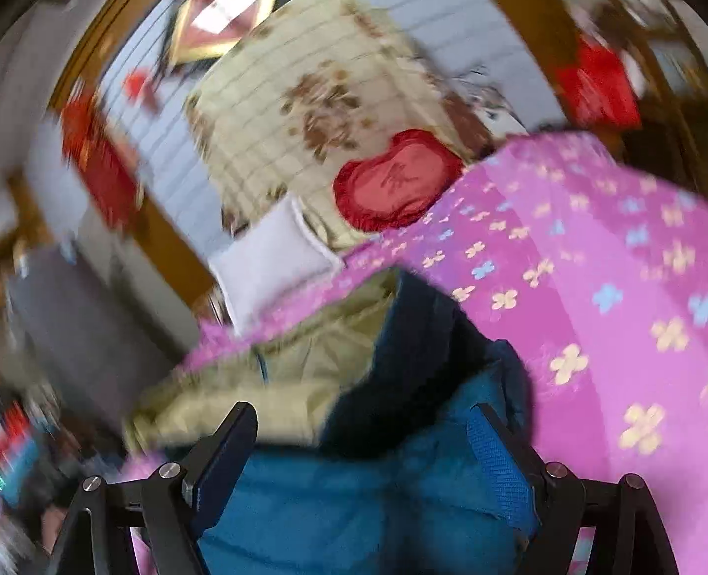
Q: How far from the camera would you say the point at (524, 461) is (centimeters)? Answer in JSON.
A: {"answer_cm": 6.7}
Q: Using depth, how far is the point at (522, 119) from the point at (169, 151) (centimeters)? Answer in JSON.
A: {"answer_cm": 152.0}
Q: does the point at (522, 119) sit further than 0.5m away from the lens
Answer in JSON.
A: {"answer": true}
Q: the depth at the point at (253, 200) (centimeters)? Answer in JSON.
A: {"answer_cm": 107.8}
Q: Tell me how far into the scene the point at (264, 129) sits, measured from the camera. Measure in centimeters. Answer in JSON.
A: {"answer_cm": 97.7}
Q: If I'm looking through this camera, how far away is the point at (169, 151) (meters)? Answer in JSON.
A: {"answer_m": 1.169}
